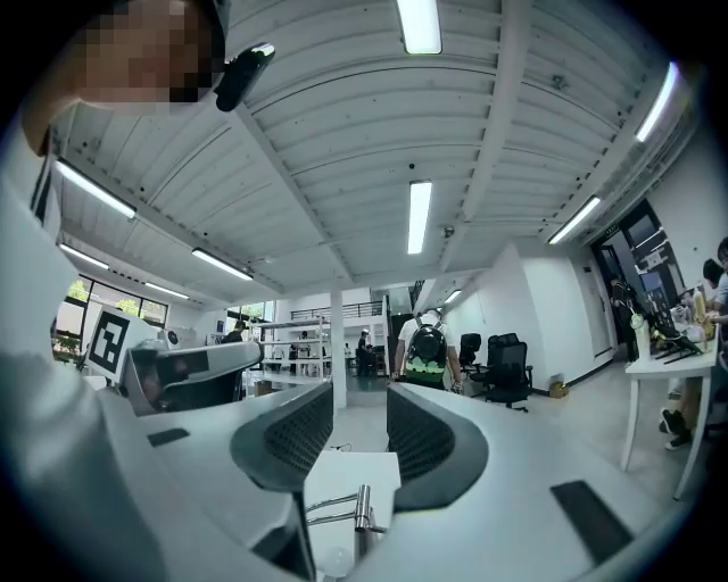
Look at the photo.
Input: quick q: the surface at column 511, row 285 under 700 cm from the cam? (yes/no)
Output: Yes.
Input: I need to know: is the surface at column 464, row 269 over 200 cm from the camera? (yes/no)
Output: Yes.
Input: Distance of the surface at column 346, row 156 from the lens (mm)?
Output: 1516
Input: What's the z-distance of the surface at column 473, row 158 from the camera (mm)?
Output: 1459
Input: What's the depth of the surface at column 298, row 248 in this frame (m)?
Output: 2.905
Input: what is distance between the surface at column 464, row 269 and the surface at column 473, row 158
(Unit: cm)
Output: 261.4
